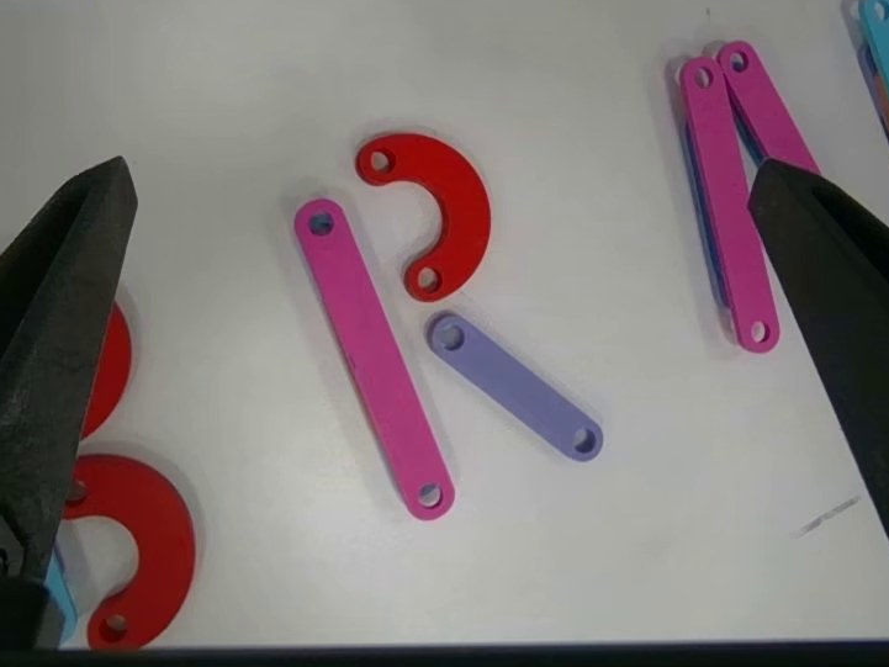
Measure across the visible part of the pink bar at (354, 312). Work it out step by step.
Physical size ≈ 13.1 cm
Endpoints: (310, 201), (437, 517)
Apparent size = sqrt((437 - 310)^2 + (517 - 201)^2) = 341 px
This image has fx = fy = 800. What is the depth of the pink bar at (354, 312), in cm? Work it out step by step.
Distance = focal length * physical size / apparent size = 800 * 13.1 / 341 = 30.7 cm
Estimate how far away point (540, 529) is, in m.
0.324
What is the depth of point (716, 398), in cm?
34.6
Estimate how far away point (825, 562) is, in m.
0.351
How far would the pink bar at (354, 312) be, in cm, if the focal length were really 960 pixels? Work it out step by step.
Distance = focal length * physical size / apparent size = 960 * 13.1 / 341 = 36.9 cm
